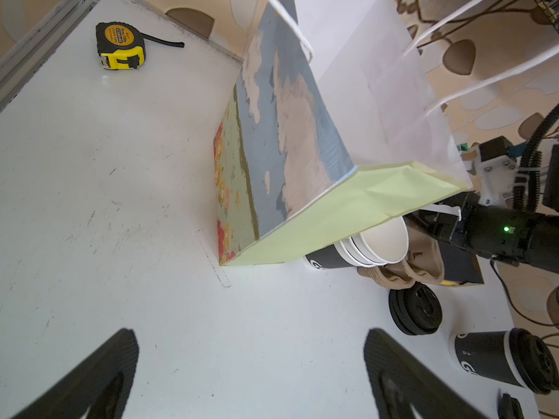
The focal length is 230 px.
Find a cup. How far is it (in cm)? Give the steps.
Pixel: (510, 357)
Endpoints: (500, 380), (516, 328)
Size in the image = √((516 − 500)² + (380 − 328)²) = 54 px
True size ≈ 8.8 cm
Depth = focal length × true size / size in the image = 230 × 8.8 / 54 = 37.5 cm
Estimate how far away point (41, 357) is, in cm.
23.7
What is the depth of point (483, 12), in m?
0.41
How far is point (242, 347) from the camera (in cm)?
31.5
